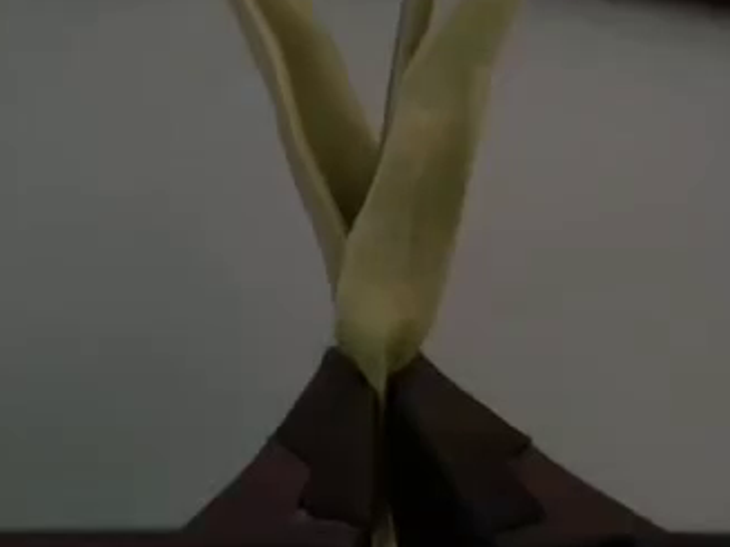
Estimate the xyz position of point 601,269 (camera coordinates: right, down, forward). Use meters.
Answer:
(0.073, -0.001, 0.228)

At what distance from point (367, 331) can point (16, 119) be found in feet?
0.383

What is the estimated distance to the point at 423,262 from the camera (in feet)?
0.361

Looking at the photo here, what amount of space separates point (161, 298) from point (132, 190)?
28 millimetres

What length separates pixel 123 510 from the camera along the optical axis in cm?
16.5

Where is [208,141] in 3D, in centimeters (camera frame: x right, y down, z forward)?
(-4.2, -3.5, 18.9)

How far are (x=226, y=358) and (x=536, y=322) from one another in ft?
0.304

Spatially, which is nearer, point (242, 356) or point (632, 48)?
point (242, 356)

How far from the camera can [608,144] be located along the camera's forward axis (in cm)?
23.9

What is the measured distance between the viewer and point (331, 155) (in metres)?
0.116

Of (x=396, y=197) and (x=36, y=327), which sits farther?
(x=36, y=327)

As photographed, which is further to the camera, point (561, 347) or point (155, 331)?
point (561, 347)

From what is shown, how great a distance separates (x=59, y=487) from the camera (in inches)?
6.33

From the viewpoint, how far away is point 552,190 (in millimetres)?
227

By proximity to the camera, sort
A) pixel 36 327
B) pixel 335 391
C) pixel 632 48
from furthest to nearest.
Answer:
pixel 632 48
pixel 36 327
pixel 335 391

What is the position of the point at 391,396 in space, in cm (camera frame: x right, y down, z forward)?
(0.3, 1.5, 9.0)

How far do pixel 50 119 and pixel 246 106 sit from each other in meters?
0.051

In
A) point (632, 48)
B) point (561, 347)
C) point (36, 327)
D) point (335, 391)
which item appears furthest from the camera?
point (632, 48)

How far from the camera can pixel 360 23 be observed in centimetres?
21.3

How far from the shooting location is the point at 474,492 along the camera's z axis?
0.066 meters

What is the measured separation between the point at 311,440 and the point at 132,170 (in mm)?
125

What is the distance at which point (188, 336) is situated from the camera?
0.583ft

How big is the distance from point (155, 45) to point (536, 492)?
16.2 centimetres
